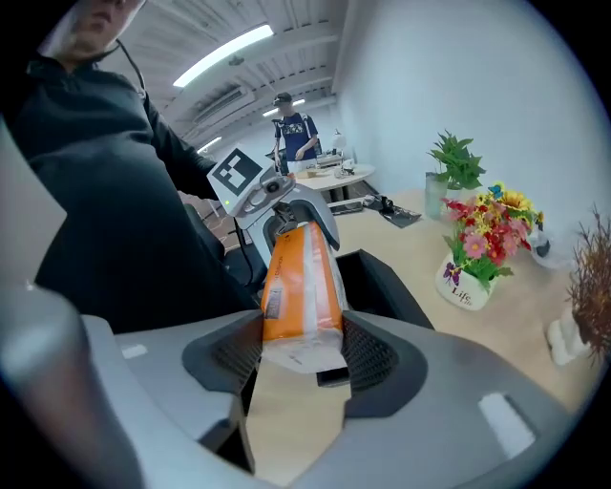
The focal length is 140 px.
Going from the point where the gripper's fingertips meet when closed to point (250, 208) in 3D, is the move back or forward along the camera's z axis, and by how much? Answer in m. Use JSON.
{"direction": "forward", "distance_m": 0.083}

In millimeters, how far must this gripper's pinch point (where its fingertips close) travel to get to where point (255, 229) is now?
131

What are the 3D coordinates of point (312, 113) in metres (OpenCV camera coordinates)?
(0.226, -3.898, 3.546)

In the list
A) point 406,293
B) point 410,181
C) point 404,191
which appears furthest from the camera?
point 410,181

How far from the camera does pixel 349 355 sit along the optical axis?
0.091 m

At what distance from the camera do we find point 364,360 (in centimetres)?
7.3

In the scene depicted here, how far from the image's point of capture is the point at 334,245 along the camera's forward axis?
19.2cm

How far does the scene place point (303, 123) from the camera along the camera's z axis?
147.1cm

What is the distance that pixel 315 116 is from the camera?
11.780 feet

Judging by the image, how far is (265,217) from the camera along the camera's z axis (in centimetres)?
19.8

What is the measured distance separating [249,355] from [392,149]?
212.1 centimetres

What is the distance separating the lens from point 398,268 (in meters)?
0.317

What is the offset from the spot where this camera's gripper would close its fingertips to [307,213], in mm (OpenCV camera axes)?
(11, -94, 106)

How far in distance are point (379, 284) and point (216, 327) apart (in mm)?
222

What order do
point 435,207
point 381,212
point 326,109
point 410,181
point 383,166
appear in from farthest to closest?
point 326,109
point 383,166
point 410,181
point 381,212
point 435,207

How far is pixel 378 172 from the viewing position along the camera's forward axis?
2.155 meters

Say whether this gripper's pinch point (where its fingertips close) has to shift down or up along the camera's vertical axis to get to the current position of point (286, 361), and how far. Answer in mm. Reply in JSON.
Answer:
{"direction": "down", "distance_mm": 49}

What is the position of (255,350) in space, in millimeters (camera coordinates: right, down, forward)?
(-39, 86, 93)

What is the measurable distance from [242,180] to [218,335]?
172 millimetres

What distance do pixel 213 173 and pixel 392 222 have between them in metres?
0.538

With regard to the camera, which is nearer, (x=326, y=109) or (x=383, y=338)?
(x=383, y=338)

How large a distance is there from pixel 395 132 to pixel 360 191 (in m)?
1.666

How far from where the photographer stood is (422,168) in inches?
39.38

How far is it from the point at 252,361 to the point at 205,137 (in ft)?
19.829

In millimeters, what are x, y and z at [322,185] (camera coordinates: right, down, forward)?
(136, -442, 1111)

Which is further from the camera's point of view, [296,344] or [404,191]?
[404,191]

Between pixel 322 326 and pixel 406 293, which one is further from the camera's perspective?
pixel 406 293
